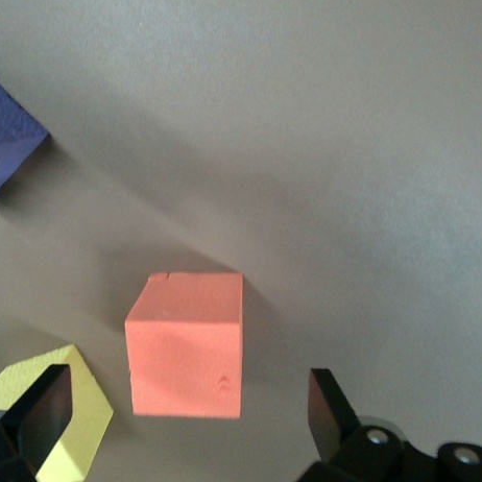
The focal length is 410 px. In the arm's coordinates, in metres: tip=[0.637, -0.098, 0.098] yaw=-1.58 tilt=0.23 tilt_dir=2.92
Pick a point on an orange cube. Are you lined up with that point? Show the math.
Orange cube: pixel (185, 343)
Going straight down, the gripper lands at: (199, 331)
Error right in the picture: about -0.008 m
Error up in the picture: about -0.007 m
Picture right, in the arm's axes = (cos(yaw), sin(yaw)) = (cos(-1.58), sin(-1.58)) = (-0.009, -1.000)
Picture up, in the arm's axes = (-sin(yaw), cos(yaw)) = (1.000, -0.009)
Move = error right * picture right + error up * picture up = -0.008 * (-0.009, -1.000) + (-0.007) * (1.000, -0.009) = (-0.007, 0.008) m
Goal = tip + move = (0.637, -0.098) + (-0.007, 0.008) = (0.630, -0.090) m
Length of the move = sqrt((-0.007)^2 + 0.008^2) = 0.011 m
Lined up (within 0.02 m)? 0.011 < 0.02, so yes
